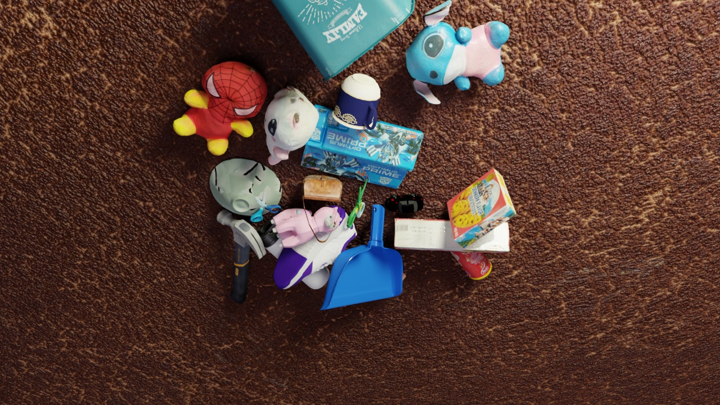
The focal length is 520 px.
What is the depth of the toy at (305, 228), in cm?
120.5
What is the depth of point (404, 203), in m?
1.220
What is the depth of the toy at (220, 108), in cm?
104.5
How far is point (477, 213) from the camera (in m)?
1.154
